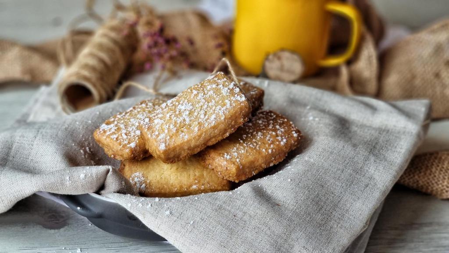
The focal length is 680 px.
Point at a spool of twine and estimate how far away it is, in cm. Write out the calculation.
Position in the image: (97, 67)
Edges: (65, 112), (128, 23)
Apparent span = √((128 − 65)² + (112 − 23)²) = 109 px
Real span ≈ 8.5 cm
Distance from the camera = focal length × real span ÷ apparent span = 680 × 8.5 ÷ 109 = 53.0 cm
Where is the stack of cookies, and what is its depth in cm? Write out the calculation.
Position in the image: (197, 139)
Edges: (106, 151), (293, 126)
Apparent span = √((293 − 106)² + (151 − 126)²) = 189 px
Real span ≈ 10.7 cm
Distance from the camera = focal length × real span ÷ apparent span = 680 × 10.7 ÷ 189 = 38.5 cm
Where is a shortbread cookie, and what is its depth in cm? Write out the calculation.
Position in the image: (195, 119)
Edges: (146, 146), (242, 92)
Apparent span = √((242 − 146)² + (146 − 92)²) = 110 px
Real span ≈ 6.1 cm
Distance from the camera = focal length × real span ÷ apparent span = 680 × 6.1 ÷ 110 = 37.7 cm
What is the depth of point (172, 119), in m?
0.378
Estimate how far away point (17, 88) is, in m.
0.604
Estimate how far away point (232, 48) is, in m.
0.600
